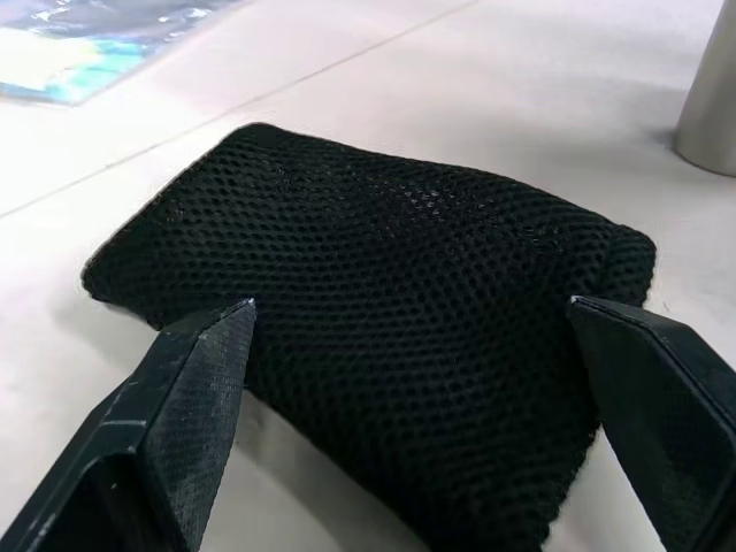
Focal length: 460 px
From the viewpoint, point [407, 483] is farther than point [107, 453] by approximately 3 centimeters.
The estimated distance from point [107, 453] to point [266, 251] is 7 centimeters.
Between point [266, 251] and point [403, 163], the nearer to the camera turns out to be point [266, 251].
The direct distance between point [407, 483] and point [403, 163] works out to 9 centimeters.
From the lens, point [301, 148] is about 16 centimeters away.
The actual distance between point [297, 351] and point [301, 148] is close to 8 centimeters.
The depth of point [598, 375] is 9 centimeters.
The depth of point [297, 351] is 10 centimeters.
